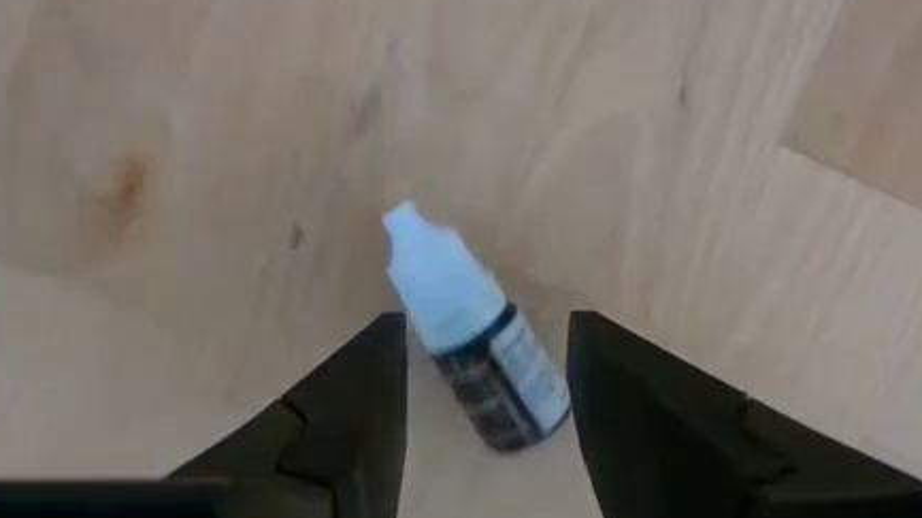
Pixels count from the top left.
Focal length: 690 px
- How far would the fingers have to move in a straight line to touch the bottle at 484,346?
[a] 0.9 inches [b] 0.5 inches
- b
